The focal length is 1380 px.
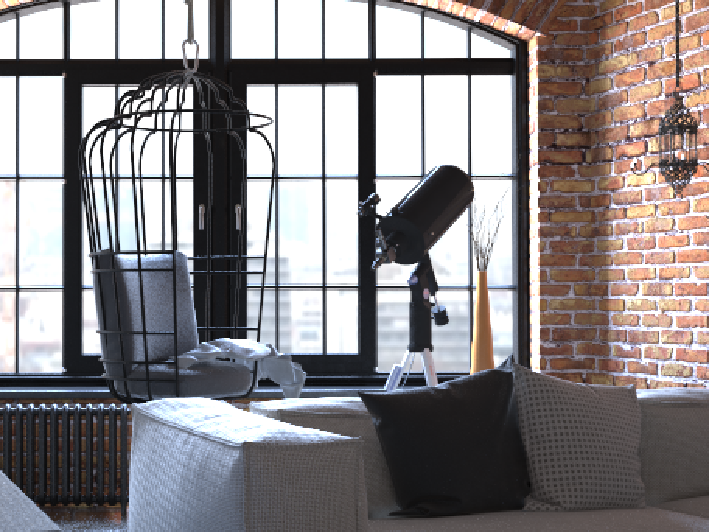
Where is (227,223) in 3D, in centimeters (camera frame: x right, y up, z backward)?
(-60, 20, -645)

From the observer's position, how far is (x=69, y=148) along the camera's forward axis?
6.40m

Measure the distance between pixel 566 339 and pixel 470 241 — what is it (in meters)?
0.65

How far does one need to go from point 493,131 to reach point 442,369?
25.2 ft

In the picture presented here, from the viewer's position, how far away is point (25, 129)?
43049 millimetres

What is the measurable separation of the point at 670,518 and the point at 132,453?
137 centimetres

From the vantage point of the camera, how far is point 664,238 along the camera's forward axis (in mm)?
5775

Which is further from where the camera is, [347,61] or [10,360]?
[10,360]

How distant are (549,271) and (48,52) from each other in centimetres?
3904

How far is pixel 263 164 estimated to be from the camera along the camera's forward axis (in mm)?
44127

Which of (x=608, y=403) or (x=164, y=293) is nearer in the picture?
(x=608, y=403)

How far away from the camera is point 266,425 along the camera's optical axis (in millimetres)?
2947

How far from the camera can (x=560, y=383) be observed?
3617 mm

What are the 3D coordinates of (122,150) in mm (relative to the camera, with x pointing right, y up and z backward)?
(-7431, 3704, -43655)

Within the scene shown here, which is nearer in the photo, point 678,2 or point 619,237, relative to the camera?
point 678,2

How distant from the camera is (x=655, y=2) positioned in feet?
19.2

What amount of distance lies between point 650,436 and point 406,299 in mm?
40102

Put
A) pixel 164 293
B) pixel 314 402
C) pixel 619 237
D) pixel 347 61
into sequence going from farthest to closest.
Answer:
pixel 347 61 > pixel 619 237 > pixel 164 293 > pixel 314 402

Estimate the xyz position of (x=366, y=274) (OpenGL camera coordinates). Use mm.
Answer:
(52, -40, -6488)

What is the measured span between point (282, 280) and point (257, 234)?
1.69 meters

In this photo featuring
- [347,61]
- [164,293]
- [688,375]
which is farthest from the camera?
[347,61]

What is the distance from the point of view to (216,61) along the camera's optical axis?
6452 millimetres

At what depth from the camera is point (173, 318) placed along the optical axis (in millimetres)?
4937
